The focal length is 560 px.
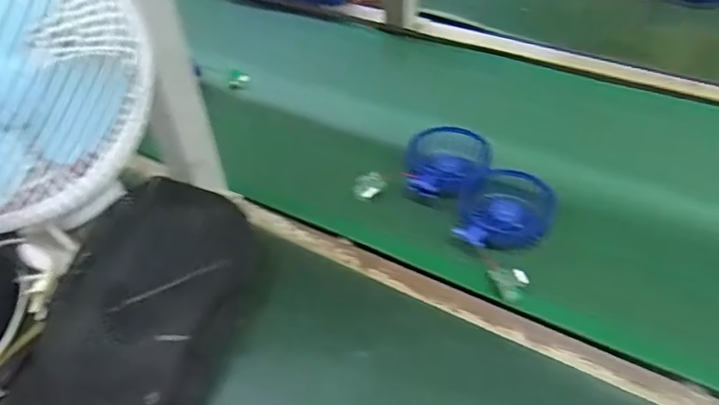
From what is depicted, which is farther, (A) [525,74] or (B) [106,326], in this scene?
(A) [525,74]

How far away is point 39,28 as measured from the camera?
1.381ft

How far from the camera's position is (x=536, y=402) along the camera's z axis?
1.370 feet

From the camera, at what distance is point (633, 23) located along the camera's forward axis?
915 millimetres

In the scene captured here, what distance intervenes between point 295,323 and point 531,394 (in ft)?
0.634

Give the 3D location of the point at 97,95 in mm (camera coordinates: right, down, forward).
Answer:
(-210, -86, 459)

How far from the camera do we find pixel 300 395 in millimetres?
431

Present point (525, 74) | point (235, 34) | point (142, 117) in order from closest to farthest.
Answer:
point (142, 117)
point (235, 34)
point (525, 74)

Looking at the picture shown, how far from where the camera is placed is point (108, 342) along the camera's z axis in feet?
1.363

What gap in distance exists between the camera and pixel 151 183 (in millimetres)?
471

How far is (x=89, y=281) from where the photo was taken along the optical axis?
424 millimetres

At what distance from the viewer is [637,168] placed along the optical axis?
811 millimetres

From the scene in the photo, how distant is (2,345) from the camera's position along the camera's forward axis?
476 mm

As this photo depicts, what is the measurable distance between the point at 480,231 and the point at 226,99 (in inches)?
16.25

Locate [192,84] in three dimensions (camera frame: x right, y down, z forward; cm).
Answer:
(-14.8, -10.4, 50.7)

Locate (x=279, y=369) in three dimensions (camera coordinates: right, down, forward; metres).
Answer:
(-0.064, 0.132, 0.442)

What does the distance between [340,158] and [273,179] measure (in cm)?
10.4

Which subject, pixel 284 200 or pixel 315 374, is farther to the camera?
pixel 284 200

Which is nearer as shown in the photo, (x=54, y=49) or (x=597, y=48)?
(x=54, y=49)

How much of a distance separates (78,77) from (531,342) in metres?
0.417

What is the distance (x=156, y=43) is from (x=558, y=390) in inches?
16.33

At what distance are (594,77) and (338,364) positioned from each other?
567mm

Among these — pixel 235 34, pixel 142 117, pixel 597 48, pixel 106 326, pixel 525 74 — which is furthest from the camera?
pixel 597 48
